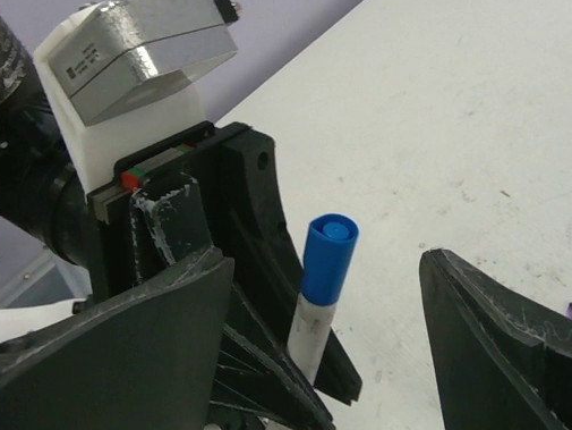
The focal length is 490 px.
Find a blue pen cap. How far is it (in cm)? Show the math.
Location: (334, 233)
Edge pixels: (312, 302), (338, 214)
Size in the image = √((338 - 312)² + (302 - 214)²) = 92 px
Real size ≈ 3.3 cm
Depth = focal length × real size / size in the image = 490 × 3.3 / 92 = 17.6 cm
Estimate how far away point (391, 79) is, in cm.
68.3
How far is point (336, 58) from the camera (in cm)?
73.5
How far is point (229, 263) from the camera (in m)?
0.14
